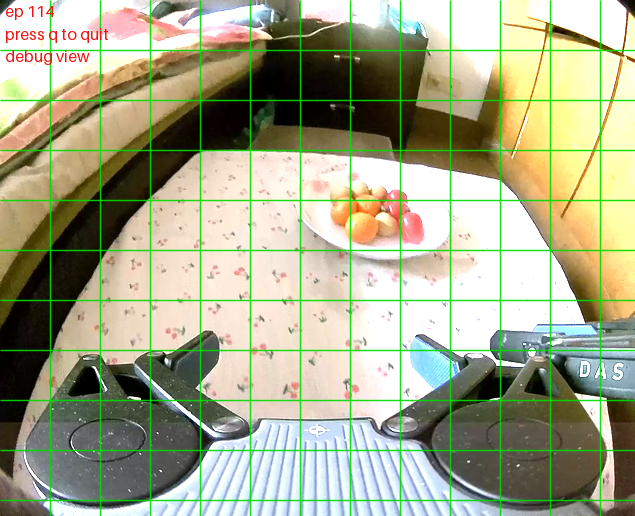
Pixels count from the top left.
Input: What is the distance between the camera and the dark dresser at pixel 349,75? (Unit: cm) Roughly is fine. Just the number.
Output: 89
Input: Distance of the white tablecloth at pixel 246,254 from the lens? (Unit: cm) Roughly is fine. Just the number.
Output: 31
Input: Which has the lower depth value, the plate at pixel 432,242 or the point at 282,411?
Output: point at 282,411
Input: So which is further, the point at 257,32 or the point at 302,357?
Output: point at 257,32
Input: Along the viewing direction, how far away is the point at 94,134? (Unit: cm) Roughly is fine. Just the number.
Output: 24
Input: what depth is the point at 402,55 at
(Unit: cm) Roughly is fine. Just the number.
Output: 81
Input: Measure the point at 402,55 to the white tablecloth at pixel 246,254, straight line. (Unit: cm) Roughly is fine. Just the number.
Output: 96
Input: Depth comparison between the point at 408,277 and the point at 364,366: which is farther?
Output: point at 408,277
